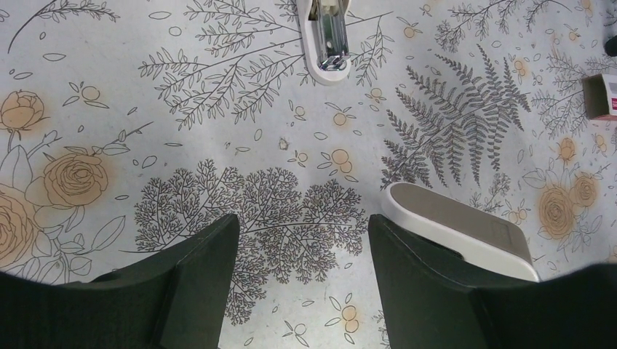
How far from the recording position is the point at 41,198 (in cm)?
14.7

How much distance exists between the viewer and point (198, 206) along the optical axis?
6.63 inches

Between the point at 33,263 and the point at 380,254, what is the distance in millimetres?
158

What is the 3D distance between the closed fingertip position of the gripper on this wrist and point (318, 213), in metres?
0.041

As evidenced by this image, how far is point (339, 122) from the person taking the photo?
0.200 m

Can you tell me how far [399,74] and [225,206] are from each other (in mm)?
147

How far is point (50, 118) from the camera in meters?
0.151

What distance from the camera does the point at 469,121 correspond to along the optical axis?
0.766ft

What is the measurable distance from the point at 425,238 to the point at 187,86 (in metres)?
0.144

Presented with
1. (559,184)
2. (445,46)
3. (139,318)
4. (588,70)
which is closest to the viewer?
(139,318)

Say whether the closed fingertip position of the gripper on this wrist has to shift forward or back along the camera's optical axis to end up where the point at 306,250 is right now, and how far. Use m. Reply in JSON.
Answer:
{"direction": "forward", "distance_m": 0.036}

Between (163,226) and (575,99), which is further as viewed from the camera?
(575,99)

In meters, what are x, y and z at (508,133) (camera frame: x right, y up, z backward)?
(0.157, 0.035, -0.245)

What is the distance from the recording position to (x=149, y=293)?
0.065 m

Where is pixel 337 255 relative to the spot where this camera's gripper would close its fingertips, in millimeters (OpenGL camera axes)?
(19, -29, -42)

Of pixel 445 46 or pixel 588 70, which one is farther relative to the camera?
pixel 588 70

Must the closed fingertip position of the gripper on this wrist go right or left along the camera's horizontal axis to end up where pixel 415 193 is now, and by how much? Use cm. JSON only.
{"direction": "right", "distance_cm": 4.9}

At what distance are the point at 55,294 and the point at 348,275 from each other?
166 mm

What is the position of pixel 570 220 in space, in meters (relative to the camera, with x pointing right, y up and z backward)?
(0.217, -0.036, -0.258)

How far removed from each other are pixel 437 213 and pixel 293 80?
0.116 meters

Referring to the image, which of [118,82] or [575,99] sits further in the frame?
[575,99]

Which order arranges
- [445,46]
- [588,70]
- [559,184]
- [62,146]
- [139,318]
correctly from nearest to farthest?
1. [139,318]
2. [62,146]
3. [445,46]
4. [559,184]
5. [588,70]

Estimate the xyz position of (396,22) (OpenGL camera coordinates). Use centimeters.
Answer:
(6.1, 11.0, -22.1)

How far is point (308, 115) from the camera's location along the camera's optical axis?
193mm

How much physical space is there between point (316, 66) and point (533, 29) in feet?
0.693

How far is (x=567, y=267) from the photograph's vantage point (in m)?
0.252

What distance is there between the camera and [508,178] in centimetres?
24.1
